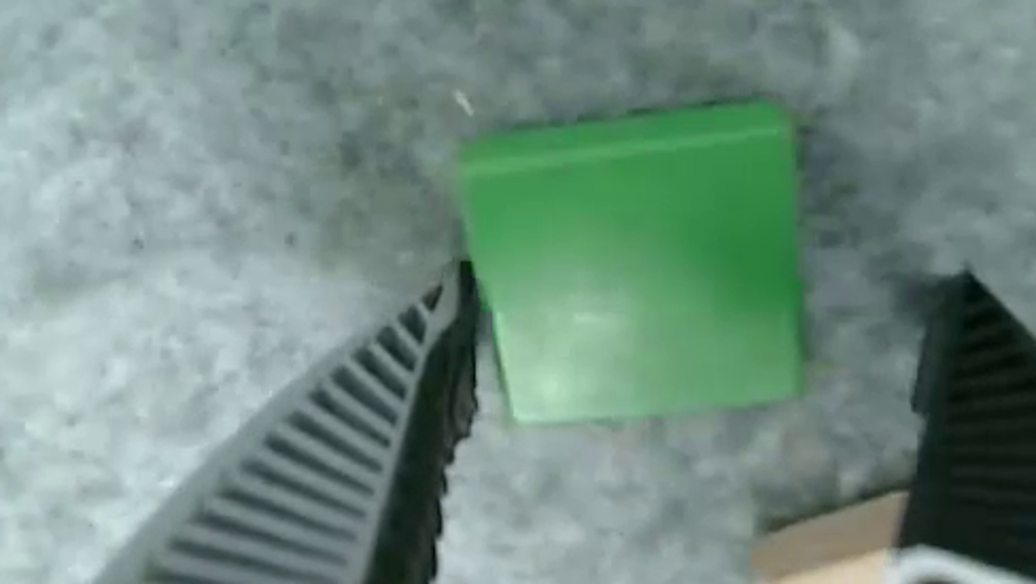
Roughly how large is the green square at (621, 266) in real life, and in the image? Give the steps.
True size ≈ 3.5 cm
Opposite edges: (482, 282), (797, 248)
Apparent size = √((797 - 482)² + (282 - 248)²) = 317 px
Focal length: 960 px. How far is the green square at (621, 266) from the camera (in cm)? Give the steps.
Distance from the camera = focal length × true size / apparent size = 960 × 3.5 / 317 = 10.6 cm
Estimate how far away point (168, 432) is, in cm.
12.1
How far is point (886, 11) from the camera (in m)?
0.102
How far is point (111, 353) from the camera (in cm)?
11.7
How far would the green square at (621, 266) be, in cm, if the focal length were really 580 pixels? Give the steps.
Distance from the camera = focal length × true size / apparent size = 580 × 3.5 / 317 = 6.4 cm
